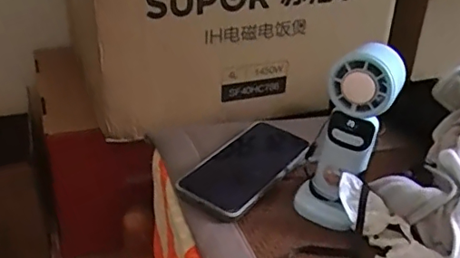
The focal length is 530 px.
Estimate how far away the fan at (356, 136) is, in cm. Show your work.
Edge pixels: (380, 42), (315, 224)
Actual span: about 18.3 cm
Apparent span = sqrt((380 - 315)^2 + (224 - 42)^2) = 193 px
Depth = focal length * actual span / apparent span = 530 * 18.3 / 193 = 50.3 cm
